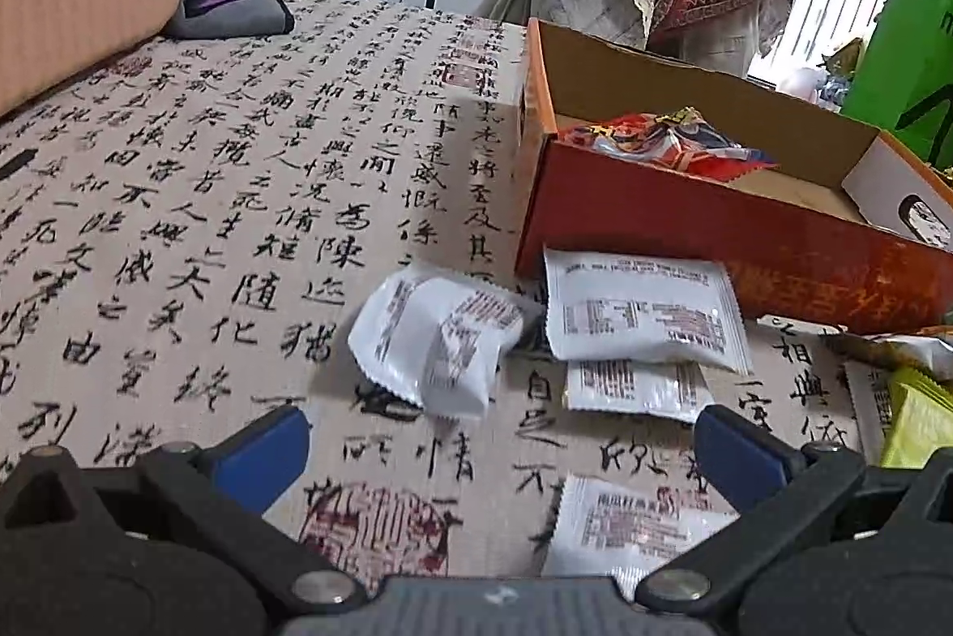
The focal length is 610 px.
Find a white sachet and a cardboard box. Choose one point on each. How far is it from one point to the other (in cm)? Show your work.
White sachet: pixel (433, 334), depth ≈ 21.1 cm
Cardboard box: pixel (821, 238), depth ≈ 25.5 cm
Difference across the image ≈ 17.6 cm
Depth difference = 25.5 − 21.1 = 4.4 cm
Distance = √(difference across the image² + depth difference²) = √(17.6² + 4.4²) = 18.1 cm
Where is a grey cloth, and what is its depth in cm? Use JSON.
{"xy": [217, 8], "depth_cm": 48.1}
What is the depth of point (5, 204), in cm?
23.1
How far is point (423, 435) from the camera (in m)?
0.195
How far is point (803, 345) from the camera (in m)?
0.283
